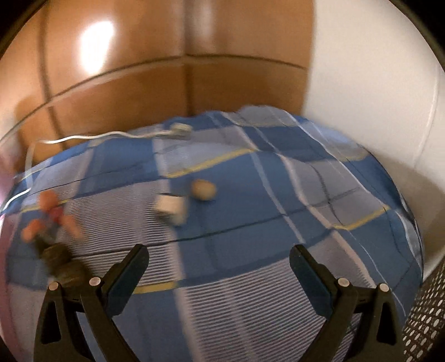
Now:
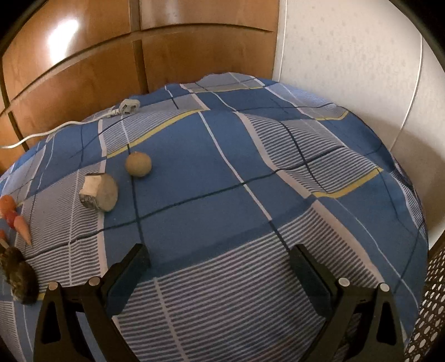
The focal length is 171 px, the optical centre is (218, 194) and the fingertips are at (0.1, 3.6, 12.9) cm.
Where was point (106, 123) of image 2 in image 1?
[161, 144]
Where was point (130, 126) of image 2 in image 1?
[186, 151]
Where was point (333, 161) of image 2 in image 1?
[350, 199]
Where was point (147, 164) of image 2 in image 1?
[213, 192]
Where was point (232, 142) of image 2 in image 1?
[275, 180]
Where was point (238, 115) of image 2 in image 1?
[280, 157]
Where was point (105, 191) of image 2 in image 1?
[181, 211]
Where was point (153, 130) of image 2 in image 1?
[211, 161]
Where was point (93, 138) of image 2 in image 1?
[148, 155]
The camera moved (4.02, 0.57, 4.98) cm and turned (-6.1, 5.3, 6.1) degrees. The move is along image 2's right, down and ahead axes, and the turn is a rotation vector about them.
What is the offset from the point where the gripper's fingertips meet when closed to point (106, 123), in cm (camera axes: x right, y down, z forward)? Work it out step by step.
In image 1: (161, 144)
Lens distortion: too large to triangulate
Estimated depth ≈ 19.2 cm
Right of the camera ≈ -16.1 cm
Down from the camera ≈ -10.1 cm
Offset = (right, down, depth) − fingertips = (-16.1, -10.1, 19.2) − (0.1, 3.6, 12.9) = (-16.2, -13.7, 6.3) cm
Between the fingers? no
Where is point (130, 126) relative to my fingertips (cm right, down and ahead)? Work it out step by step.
In image 1: (186, 151)
Lens distortion: too large to triangulate
Estimated depth ≈ 18.8 cm
Right of the camera ≈ -11.5 cm
Down from the camera ≈ -8.9 cm
Offset = (right, down, depth) − fingertips = (-11.5, -8.9, 18.8) − (0.1, 3.6, 12.9) = (-11.6, -12.5, 5.9) cm
Between the fingers? no
